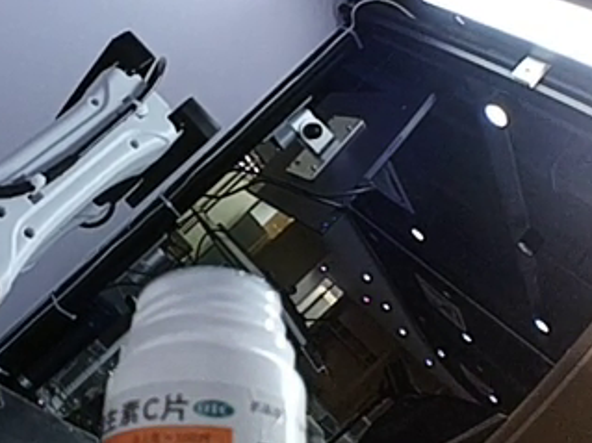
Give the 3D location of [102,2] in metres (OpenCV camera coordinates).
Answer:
(-0.214, -0.245, 0.661)

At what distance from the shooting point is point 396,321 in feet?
20.054

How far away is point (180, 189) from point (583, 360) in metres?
2.212

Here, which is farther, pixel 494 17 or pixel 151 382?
pixel 494 17

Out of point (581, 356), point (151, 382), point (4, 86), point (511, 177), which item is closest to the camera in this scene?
point (151, 382)

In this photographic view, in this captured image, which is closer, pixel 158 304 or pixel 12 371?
pixel 158 304

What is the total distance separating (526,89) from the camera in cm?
64.4

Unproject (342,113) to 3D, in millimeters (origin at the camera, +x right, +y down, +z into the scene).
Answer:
(65, -147, 874)

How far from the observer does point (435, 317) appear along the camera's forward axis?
612.5 centimetres

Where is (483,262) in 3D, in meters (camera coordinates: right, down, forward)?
(1.601, 0.366, 5.304)

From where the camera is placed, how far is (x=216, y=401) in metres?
0.086

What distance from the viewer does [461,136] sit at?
4395 mm

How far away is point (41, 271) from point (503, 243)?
454.0 cm

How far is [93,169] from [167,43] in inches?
17.39

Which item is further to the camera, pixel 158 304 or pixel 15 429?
pixel 15 429

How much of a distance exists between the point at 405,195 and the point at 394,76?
4.507 m

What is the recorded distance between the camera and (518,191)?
4.287 metres

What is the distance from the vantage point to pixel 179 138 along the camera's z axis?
403mm

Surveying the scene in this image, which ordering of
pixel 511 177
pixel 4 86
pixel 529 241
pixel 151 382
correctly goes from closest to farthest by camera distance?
pixel 151 382
pixel 4 86
pixel 511 177
pixel 529 241

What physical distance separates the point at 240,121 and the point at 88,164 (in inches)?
20.78

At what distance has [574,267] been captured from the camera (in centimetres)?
428.1

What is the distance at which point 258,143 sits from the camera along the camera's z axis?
877 millimetres

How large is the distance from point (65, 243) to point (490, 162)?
3931mm
